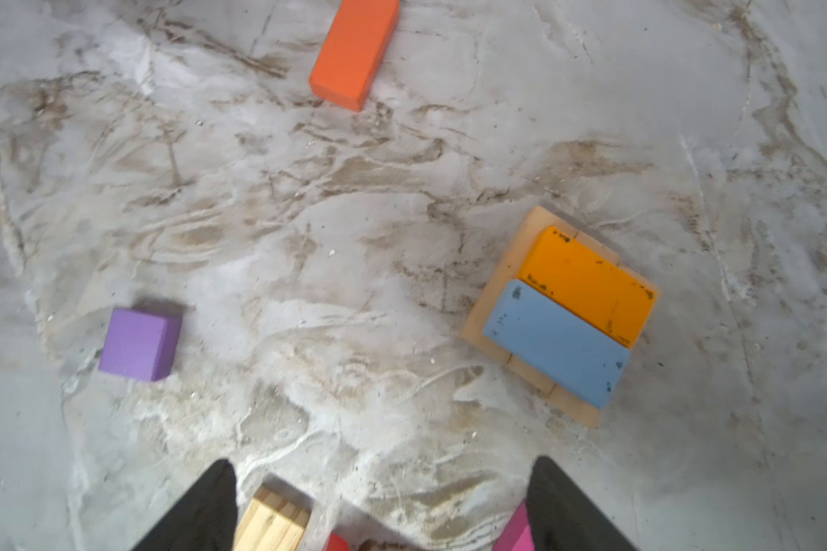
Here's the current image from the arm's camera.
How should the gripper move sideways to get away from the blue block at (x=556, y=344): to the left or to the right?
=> left
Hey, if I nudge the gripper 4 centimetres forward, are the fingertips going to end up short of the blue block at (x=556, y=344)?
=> yes
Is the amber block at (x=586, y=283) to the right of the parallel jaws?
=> yes
